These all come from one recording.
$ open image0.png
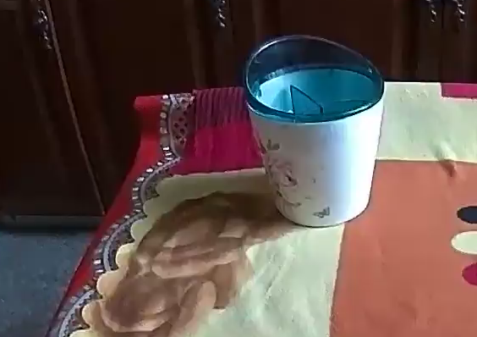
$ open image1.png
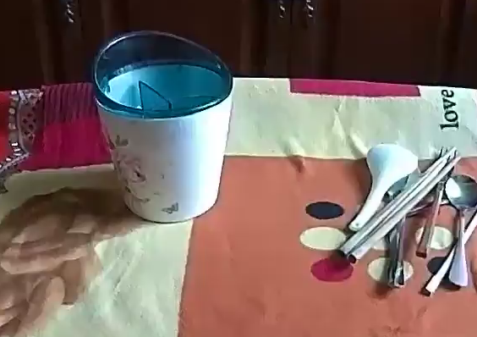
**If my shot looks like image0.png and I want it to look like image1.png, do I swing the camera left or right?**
right

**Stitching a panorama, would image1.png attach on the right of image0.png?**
yes

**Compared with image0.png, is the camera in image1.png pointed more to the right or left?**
right

